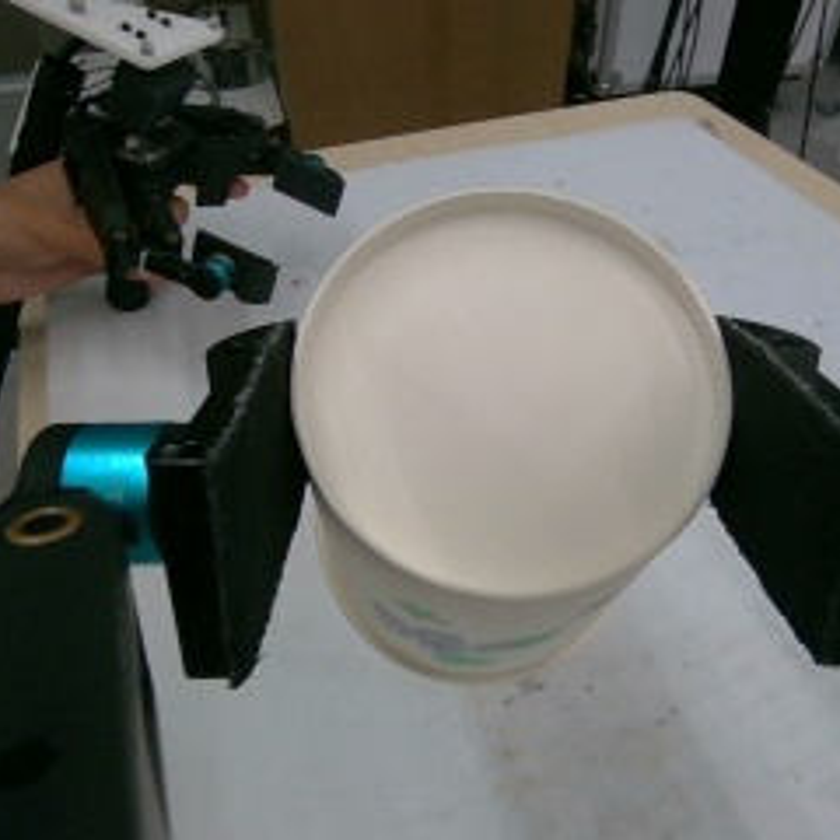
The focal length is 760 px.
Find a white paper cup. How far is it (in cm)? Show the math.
Position in the image: (512, 400)
Endpoints: (335, 271), (640, 565)
Apparent size = √((640 − 335)² + (565 − 271)²) = 424 px
Real size ≈ 5.3 cm
Depth = focal length × real size ÷ apparent size = 760 × 5.3 ÷ 424 = 9.5 cm
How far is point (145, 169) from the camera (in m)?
0.36
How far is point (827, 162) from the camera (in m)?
2.06
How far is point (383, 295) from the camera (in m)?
0.10
